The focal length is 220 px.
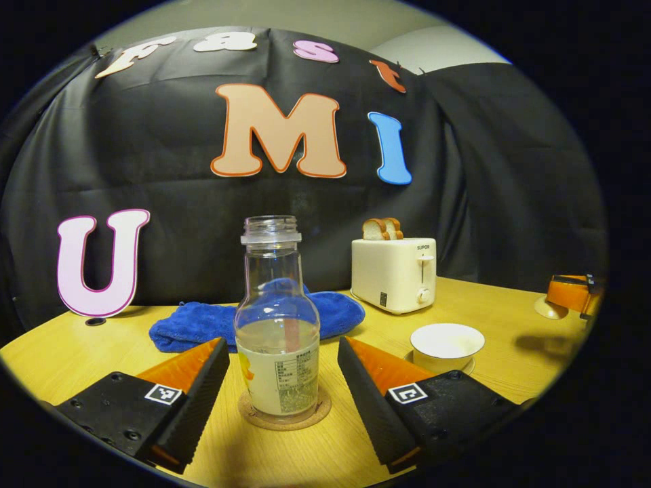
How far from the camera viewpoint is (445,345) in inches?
7.69

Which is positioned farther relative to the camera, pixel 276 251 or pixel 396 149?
pixel 396 149

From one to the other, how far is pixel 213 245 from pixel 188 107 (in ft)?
1.481

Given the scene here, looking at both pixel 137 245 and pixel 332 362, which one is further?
pixel 137 245

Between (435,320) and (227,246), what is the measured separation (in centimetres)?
51.1

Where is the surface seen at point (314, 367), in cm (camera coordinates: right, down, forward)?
(-0.3, 9.4, 12.6)

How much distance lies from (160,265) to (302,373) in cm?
50.6

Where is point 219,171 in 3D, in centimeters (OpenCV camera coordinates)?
(-23.8, -19.4, 43.3)

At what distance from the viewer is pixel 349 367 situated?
0.114 meters

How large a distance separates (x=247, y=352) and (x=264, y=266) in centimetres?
6.2

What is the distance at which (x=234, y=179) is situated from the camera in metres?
0.480

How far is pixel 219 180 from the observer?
18.28 inches

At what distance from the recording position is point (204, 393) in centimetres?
7.0

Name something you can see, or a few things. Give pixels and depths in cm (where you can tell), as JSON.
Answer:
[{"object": "round coaster", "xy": [286, 423]}, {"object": "water bottle", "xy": [277, 325]}, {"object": "table", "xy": [74, 360]}, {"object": "teacup", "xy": [447, 341], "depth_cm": 20.1}, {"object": "blue towel", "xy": [203, 322], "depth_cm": 28.6}, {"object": "toaster", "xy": [393, 274], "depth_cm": 43.2}]

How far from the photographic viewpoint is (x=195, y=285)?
1.553 ft

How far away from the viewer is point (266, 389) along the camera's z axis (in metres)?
0.111

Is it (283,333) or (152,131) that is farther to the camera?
(152,131)

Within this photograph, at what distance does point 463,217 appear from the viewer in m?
0.916
